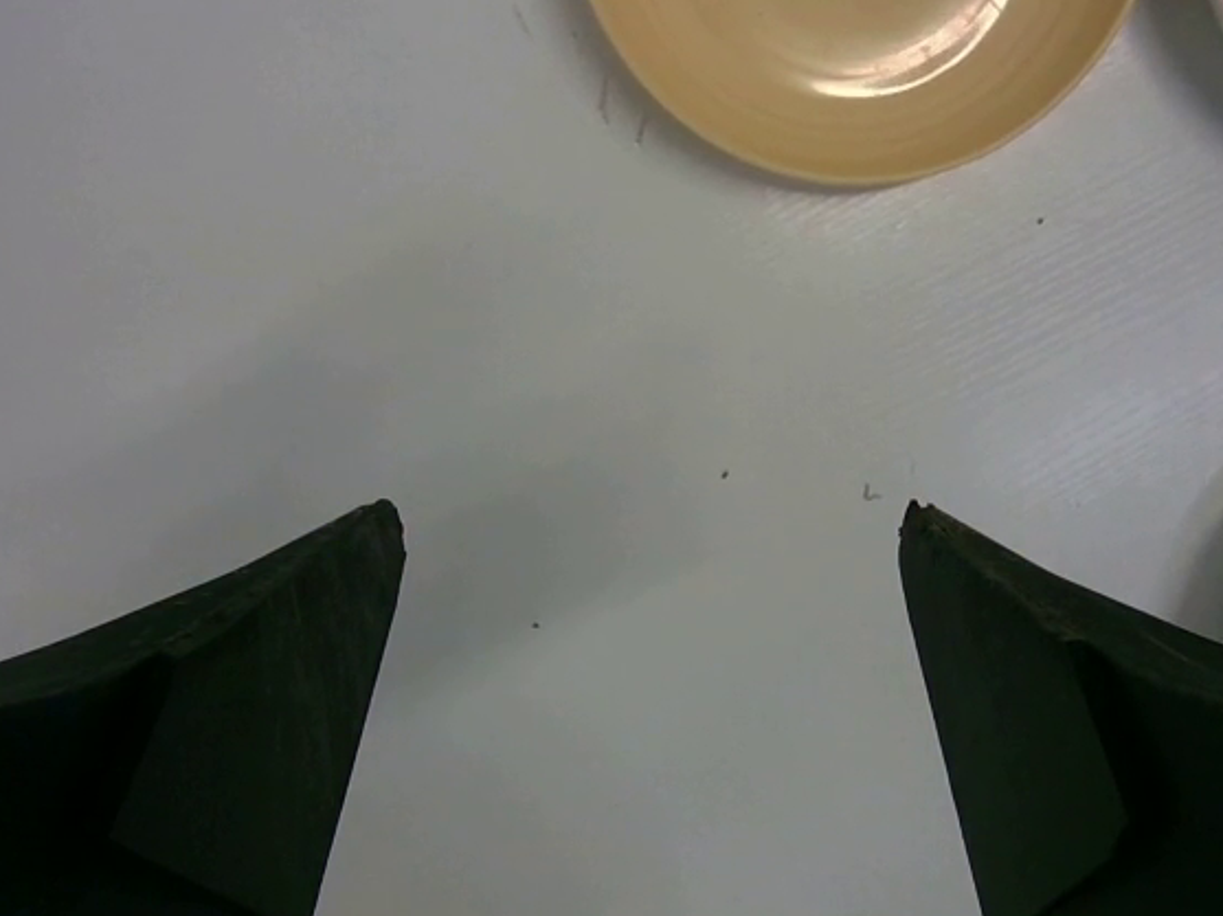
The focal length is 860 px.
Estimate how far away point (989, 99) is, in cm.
30.3
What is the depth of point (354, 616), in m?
0.128
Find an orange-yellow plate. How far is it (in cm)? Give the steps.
Pixel: (864, 12)
Opposite edges: (609, 39), (1112, 39)
Apparent size = 1112 - 609 = 503 px
Physical size ≈ 16.9 cm
Depth = focal length * physical size / apparent size = 860 * 16.9 / 503 = 28.9 cm
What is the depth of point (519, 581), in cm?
34.8
